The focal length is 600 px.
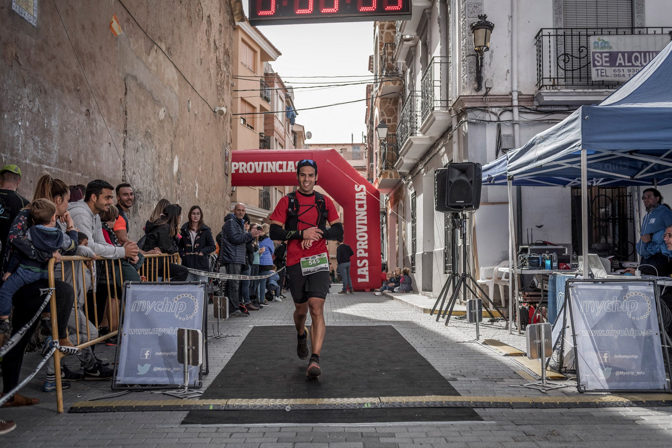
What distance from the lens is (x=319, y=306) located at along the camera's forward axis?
5668 millimetres

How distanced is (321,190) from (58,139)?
51.0 m

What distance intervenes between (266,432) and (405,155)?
14777 millimetres

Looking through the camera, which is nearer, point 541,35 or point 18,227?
point 18,227

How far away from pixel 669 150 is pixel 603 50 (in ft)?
15.3

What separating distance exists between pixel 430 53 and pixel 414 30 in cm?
218

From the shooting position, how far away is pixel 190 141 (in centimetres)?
1524

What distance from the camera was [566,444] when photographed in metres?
3.70

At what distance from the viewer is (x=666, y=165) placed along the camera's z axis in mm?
8734

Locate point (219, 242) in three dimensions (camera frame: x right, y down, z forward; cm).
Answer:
(-240, 38, 1230)

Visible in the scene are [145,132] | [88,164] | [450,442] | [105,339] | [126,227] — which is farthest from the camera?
[145,132]

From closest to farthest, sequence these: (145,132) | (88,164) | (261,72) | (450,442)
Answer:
1. (450,442)
2. (88,164)
3. (145,132)
4. (261,72)

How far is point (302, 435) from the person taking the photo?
3.83m

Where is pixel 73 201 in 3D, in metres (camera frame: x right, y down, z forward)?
(-3.28, -0.29, 7.42)

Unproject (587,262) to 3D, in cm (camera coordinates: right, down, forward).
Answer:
(244, 37, 576)

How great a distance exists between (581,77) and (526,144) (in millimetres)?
5469

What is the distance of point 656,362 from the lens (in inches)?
195

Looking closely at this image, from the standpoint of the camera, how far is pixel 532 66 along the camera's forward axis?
482 inches

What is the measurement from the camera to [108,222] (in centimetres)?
680

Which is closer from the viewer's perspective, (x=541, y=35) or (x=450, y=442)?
(x=450, y=442)

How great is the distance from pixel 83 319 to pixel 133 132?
658 cm

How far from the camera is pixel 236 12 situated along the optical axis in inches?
845

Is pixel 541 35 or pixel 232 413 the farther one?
pixel 541 35
